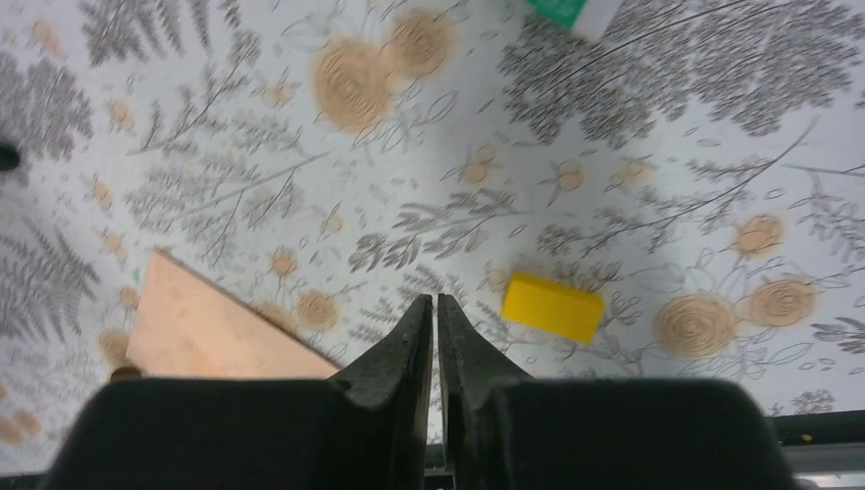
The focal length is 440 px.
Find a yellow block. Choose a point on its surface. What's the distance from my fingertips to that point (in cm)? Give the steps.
Where the fingertips would meet: at (434, 304), depth ≈ 14.9 cm
Yellow block: at (557, 308), depth ≈ 23.5 cm
Forward = object depth − fingertip depth = 23.5 − 14.9 = 8.6 cm
Right of the fingertips ≈ 6.5 cm
Down from the fingertips ≈ 1.3 cm
Straight-line distance = √(forward² + right² + down²) = √(8.6² + 6.5² + 1.3²) = 10.9 cm
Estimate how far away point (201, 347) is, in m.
0.320
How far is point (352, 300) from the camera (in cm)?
27.8
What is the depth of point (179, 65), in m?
0.246
